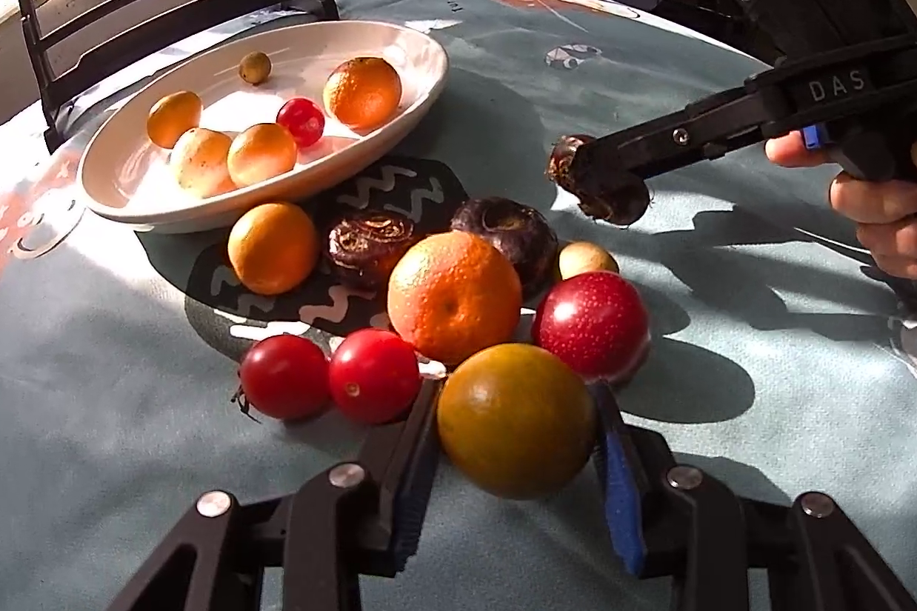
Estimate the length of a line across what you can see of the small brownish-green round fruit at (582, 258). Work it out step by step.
True size ≈ 2.1 cm
Edge pixels: (557, 262), (611, 255)
Size in pixels = sqrt((611 - 557)^2 + (262 - 255)^2) = 54 px
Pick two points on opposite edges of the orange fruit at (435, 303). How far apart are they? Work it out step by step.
True size ≈ 4.4 cm
Edge pixels: (391, 324), (514, 267)
Size in pixels = sqrt((514 - 391)^2 + (324 - 267)^2) = 136 px
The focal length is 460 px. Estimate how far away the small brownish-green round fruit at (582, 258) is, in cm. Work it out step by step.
Depth = focal length * true size / size in pixels = 460 * 2.1 / 54 = 17.9 cm
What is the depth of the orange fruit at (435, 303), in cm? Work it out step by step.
Depth = focal length * true size / size in pixels = 460 * 4.4 / 136 = 14.9 cm
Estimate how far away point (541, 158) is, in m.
0.246
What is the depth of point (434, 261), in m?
0.142
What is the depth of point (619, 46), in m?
0.362
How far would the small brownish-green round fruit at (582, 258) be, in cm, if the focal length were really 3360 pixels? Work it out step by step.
Depth = focal length * true size / size in pixels = 3360 * 2.1 / 54 = 130.7 cm
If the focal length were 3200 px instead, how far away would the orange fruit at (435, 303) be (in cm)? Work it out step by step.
Depth = focal length * true size / size in pixels = 3200 * 4.4 / 136 = 103.5 cm
